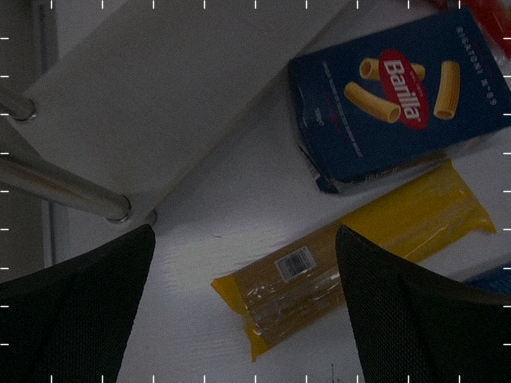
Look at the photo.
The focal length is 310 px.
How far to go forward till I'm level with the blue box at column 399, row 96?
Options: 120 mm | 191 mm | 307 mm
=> 191 mm
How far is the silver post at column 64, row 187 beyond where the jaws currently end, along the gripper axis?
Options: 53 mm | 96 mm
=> 53 mm
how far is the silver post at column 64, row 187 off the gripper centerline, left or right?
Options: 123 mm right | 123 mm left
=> 123 mm left
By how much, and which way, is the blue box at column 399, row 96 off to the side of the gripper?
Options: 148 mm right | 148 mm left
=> 148 mm right
